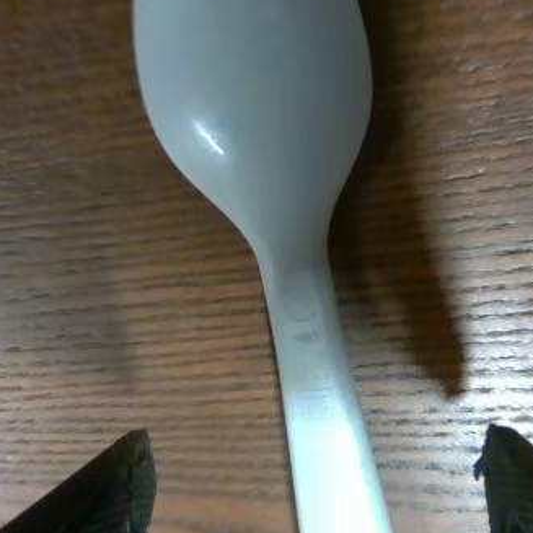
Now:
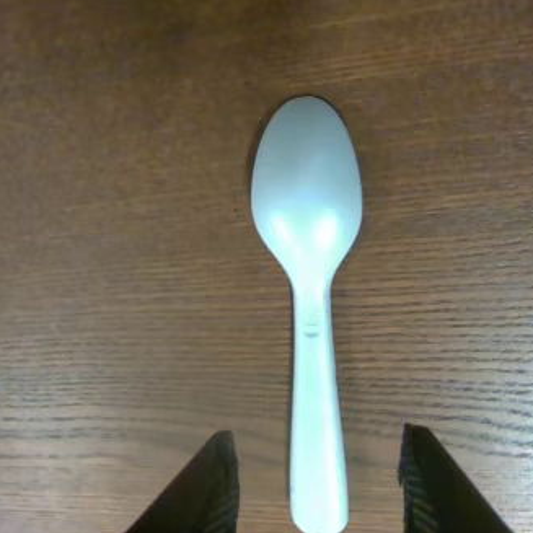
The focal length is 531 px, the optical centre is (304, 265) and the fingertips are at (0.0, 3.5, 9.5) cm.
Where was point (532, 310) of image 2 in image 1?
[503, 292]
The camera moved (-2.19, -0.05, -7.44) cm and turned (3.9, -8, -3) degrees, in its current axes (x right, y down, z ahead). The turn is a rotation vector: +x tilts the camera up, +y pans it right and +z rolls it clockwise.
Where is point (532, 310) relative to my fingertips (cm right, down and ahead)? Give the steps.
Match in image 1: (503, 292)
Lens distortion: small
With the camera's turn undone = (503, 292) rotated by (-3.9, 8, 3) degrees = (592, 345)
Shift in x = 592 - 532 = 60 px
Pixels from centre = 592 - 304 = 288 px
Depth = (focal length * move right - pixels from centre * move ahead) / shift = (531 * (-2.19) - 288 * (-7.44)) / 60 = (-1162.89 - (-2142.72)) / 60 = 979.83 / 60 = 16.3 cm
Right of the camera = (x - centre x) * depth / focal length = (532 - 304) * 16.3 / 531 = 7.0 cm
Down from the camera = (y - centre y) * depth / focal length = (310 - 265) * 16.3 / 531 = 1.4 cm
From the fingertips = (right, down, depth) - fingertips = (7.0, 1.4, 16.3) - (0.0, 3.5, 9.5) = (7.0, -2.1, 6.8) cm
Between the fingers? no
